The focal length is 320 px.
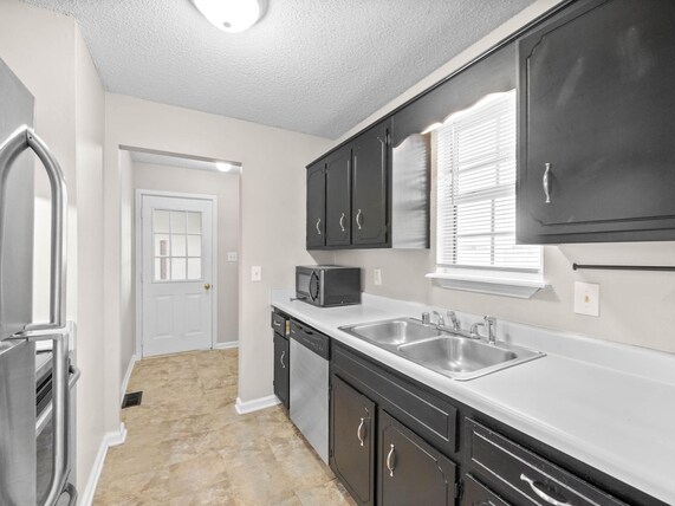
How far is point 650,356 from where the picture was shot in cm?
106

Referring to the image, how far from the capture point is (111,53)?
179 centimetres

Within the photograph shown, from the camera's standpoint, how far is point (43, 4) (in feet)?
4.81

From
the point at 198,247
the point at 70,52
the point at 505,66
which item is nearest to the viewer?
the point at 505,66

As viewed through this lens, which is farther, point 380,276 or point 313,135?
point 313,135

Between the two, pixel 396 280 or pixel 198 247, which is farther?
pixel 198 247

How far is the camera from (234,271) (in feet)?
14.5

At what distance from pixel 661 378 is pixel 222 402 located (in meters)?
2.86

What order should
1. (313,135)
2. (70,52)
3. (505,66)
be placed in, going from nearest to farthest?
1. (505,66)
2. (70,52)
3. (313,135)

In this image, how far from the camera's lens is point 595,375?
43.9 inches

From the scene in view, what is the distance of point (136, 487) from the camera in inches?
71.4

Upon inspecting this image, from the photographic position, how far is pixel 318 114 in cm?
254

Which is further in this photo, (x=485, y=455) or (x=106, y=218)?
(x=106, y=218)

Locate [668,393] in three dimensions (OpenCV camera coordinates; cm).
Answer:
(102, 43, 98)

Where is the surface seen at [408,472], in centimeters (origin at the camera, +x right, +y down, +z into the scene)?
(28, 86, 124)

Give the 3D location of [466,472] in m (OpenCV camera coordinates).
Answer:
(0.41, 0.70, 1.01)

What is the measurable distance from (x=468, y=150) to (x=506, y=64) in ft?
1.92

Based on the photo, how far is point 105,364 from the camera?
2221 mm

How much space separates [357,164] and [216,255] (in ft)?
9.23

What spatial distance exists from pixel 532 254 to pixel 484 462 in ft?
3.08

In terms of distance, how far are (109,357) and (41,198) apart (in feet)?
4.32

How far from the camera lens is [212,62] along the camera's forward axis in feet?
6.07

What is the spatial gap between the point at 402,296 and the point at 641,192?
1496 millimetres
